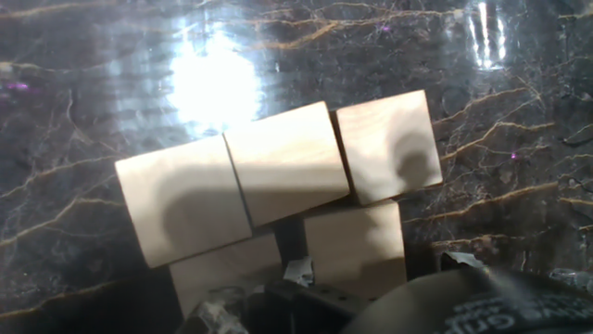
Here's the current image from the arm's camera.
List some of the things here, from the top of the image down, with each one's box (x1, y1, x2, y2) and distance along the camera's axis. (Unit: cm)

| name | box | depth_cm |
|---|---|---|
| light wooden block | [337, 91, 442, 204] | 20.7 |
| light wooden block | [224, 102, 349, 225] | 19.7 |
| light wooden block | [116, 135, 251, 267] | 18.9 |
| light wooden block | [304, 201, 407, 298] | 20.9 |
| light wooden block | [170, 235, 283, 317] | 19.7 |

